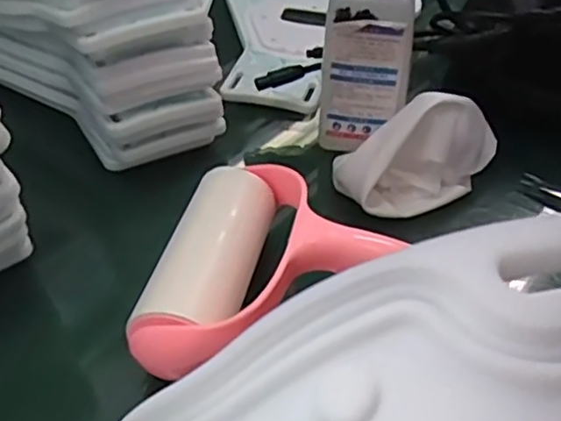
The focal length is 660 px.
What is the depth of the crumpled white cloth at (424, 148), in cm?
39.4
